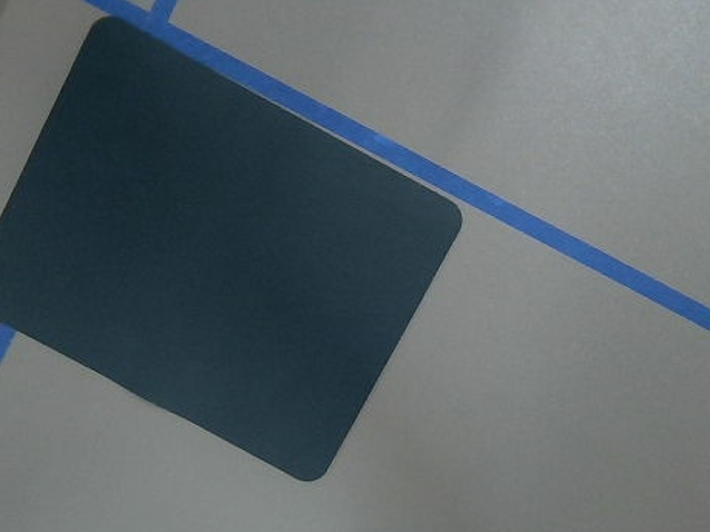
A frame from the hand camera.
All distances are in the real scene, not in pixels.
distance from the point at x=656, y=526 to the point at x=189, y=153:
12.3 inches
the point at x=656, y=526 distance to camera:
14.6 inches
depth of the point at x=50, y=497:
14.7 inches
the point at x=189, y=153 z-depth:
14.3 inches
